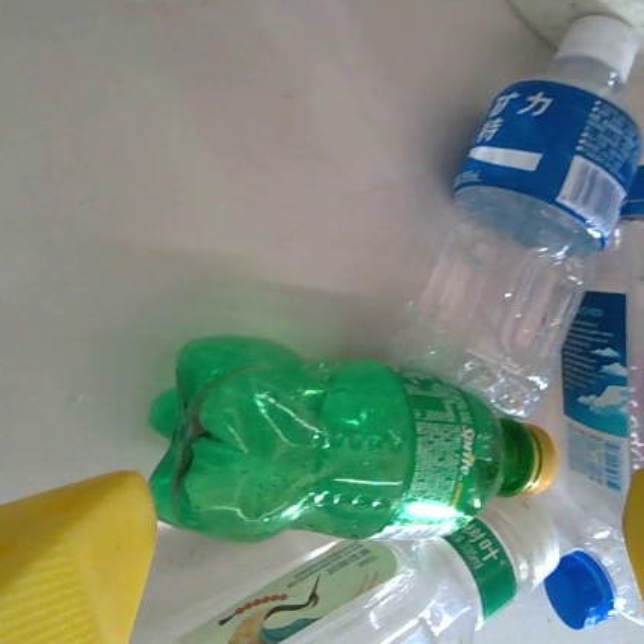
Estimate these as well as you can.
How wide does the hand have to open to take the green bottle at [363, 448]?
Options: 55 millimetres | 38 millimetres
55 millimetres
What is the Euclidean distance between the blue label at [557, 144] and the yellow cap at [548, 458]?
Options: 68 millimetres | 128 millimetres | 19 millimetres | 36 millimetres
128 millimetres
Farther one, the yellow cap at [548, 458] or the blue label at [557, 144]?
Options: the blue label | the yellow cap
the yellow cap
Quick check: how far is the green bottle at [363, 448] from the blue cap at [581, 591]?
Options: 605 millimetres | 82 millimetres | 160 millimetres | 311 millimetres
160 millimetres
